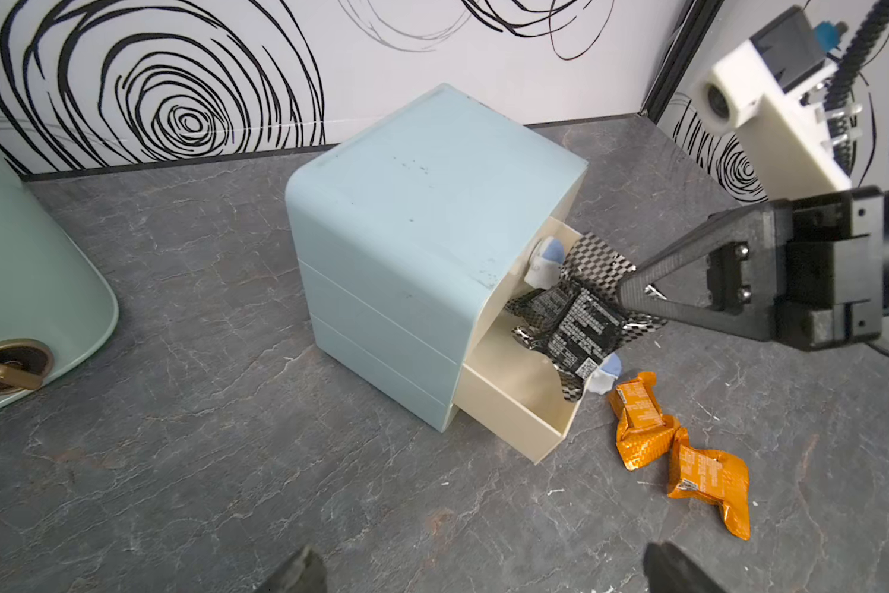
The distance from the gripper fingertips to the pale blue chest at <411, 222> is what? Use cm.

17.1

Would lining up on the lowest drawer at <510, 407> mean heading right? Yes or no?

yes

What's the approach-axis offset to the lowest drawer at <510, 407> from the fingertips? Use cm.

14.0

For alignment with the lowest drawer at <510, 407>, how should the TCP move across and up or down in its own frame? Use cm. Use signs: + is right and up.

1.7, -6.2

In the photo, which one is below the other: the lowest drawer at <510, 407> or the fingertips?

the fingertips

